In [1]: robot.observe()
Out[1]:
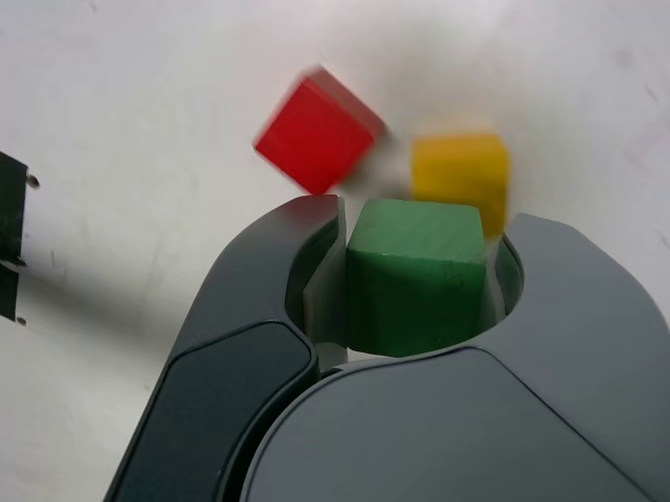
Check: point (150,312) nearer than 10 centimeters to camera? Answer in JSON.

{"answer": false}

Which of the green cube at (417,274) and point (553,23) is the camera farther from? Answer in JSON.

{"answer": "point (553,23)"}

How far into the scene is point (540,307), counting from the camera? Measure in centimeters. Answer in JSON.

{"answer_cm": 7.2}

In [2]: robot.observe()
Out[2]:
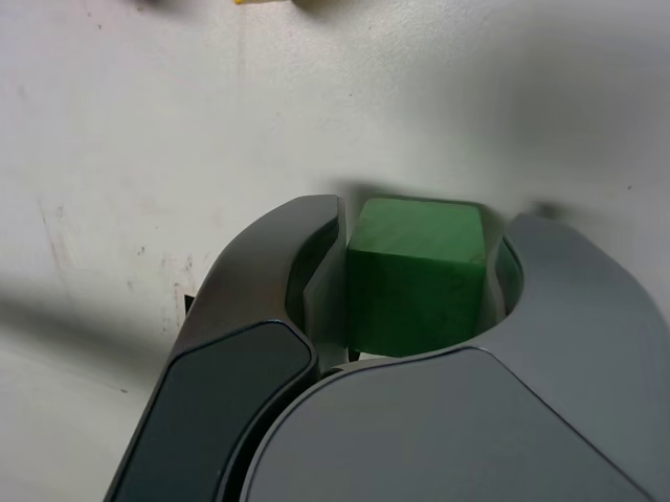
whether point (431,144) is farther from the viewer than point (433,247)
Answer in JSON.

{"answer": true}

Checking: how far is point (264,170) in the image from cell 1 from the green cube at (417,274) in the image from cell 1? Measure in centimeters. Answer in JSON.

{"answer_cm": 13.5}

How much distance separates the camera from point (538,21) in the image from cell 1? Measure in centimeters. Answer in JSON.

{"answer_cm": 16.3}

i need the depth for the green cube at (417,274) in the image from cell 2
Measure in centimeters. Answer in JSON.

{"answer_cm": 11.2}

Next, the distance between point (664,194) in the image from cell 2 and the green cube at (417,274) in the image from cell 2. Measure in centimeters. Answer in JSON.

{"answer_cm": 8.8}

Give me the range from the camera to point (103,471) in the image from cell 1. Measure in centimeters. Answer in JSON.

{"answer_cm": 42.9}

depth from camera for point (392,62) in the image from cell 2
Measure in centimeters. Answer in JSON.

{"answer_cm": 12.9}

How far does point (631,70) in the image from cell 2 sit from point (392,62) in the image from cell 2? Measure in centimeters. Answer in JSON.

{"answer_cm": 6.8}

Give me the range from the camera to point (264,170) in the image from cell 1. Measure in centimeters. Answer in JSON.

{"answer_cm": 22.2}

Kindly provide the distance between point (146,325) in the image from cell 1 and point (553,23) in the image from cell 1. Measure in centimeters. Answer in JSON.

{"answer_cm": 30.8}

